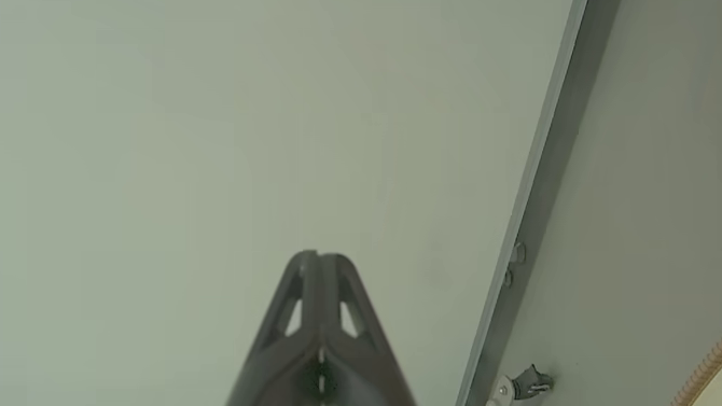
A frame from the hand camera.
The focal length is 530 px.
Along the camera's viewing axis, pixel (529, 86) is seventy-seven centimetres out.
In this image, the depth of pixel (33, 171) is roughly sixty-nine centimetres.
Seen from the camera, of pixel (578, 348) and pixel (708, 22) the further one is pixel (578, 348).
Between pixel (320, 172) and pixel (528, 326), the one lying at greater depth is pixel (528, 326).
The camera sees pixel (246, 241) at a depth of eighty-one centimetres.
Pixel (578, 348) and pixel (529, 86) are thirty-nine centimetres apart.
